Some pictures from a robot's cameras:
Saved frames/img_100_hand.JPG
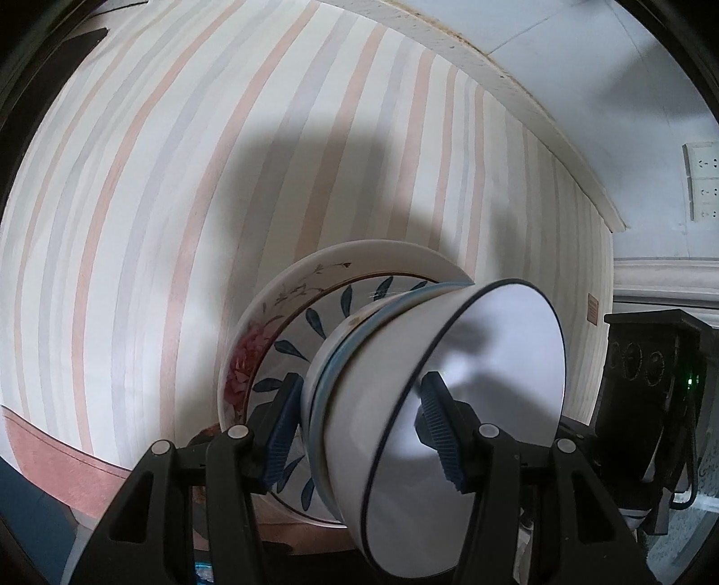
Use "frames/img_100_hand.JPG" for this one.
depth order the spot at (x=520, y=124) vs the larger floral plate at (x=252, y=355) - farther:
the spot at (x=520, y=124)
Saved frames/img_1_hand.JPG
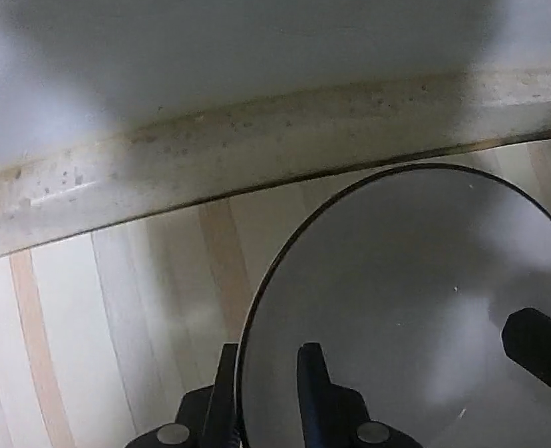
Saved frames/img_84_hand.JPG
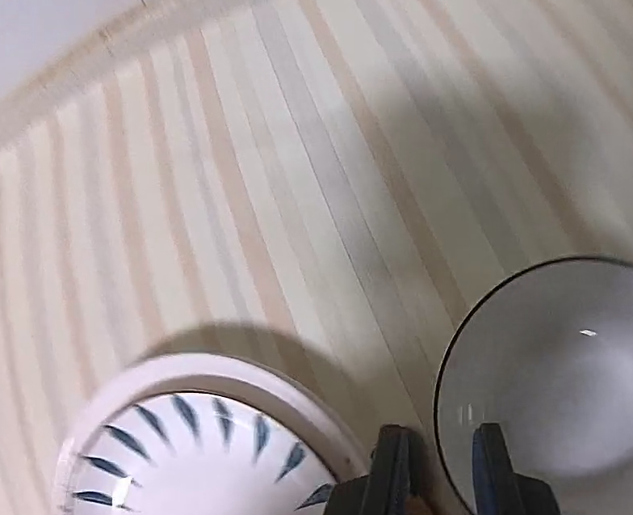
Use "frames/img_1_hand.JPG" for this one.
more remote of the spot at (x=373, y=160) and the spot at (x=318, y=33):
the spot at (x=373, y=160)
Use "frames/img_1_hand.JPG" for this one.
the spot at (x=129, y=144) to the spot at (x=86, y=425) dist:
11.8 cm
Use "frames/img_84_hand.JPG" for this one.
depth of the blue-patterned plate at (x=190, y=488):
24.4 cm
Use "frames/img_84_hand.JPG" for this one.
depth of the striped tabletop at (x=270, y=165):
31.3 cm
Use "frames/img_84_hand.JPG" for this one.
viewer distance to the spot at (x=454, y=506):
22.6 cm
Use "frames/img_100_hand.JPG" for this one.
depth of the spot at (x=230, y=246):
15.2 cm
